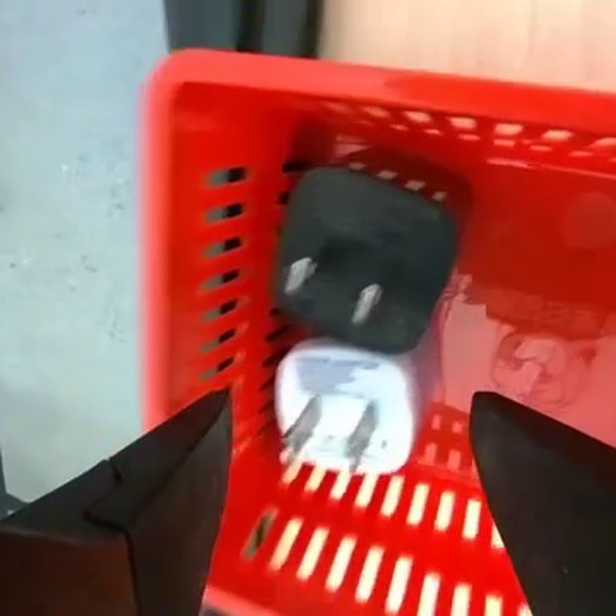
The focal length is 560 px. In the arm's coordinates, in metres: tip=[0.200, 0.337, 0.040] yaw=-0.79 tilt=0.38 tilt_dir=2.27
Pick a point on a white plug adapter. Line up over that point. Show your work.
White plug adapter: pixel (349, 397)
Going straight down, the gripper lands at: (352, 408)
Gap right in the image ~ 0.000 m
Gap up in the image ~ 0.003 m
Image right, in the arm's axes = (cos(yaw), sin(yaw)) = (cos(-0.79), sin(-0.79)) = (0.704, -0.710)
Image up, in the arm's axes = (-sin(yaw), cos(yaw)) = (0.710, 0.704)
Move = gap right * image right + gap up * image up = 0.000 * (0.704, -0.710) + 0.003 * (0.710, 0.704) = (0.002, 0.002) m
Goal = tip + move = (0.200, 0.337) + (0.002, 0.002) = (0.202, 0.339) m
Length of the move = sqrt(0.002**2 + 0.002**2) = 0.003 m
Lined up to begin with (within 0.02 m)? 0.003 < 0.02, so yes
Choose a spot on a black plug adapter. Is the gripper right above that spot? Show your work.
Black plug adapter: pixel (361, 257)
Going straight down, the gripper lands at: (352, 408)
Gap right in the image ~ 0.001 m
Gap up in the image ~ 0.031 m
Image right, in the arm's axes = (cos(yaw), sin(yaw)) = (cos(-0.79), sin(-0.79)) = (0.704, -0.710)
Image up, in the arm's axes = (-sin(yaw), cos(yaw)) = (0.710, 0.704)
Move = gap right * image right + gap up * image up = 0.001 * (0.704, -0.710) + 0.031 * (0.710, 0.704) = (0.023, 0.021) m
Goal = tip + move = (0.200, 0.337) + (0.023, 0.021) = (0.223, 0.358) m
Length of the move = sqrt(0.023**2 + 0.021**2) = 0.031 m
Lined up (within 0.02 m)? 0.031 >= 0.02, so no
